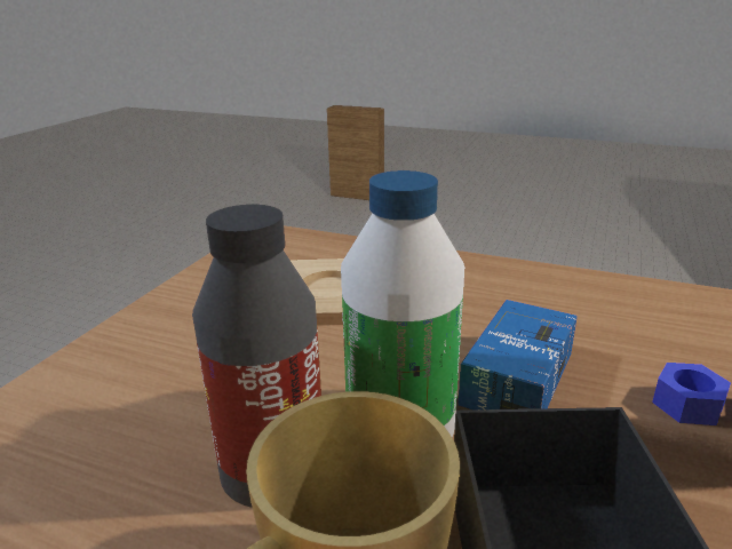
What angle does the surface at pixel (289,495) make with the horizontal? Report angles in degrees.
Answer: 84
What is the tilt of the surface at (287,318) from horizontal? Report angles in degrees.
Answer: 64
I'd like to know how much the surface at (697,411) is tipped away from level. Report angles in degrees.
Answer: 90
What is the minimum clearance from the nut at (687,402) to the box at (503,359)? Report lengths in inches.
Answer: 2
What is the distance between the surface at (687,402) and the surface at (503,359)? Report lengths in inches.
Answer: 4
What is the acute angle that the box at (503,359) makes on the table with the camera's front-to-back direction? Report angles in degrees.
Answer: 30
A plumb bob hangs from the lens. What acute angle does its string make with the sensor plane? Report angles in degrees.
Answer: 26
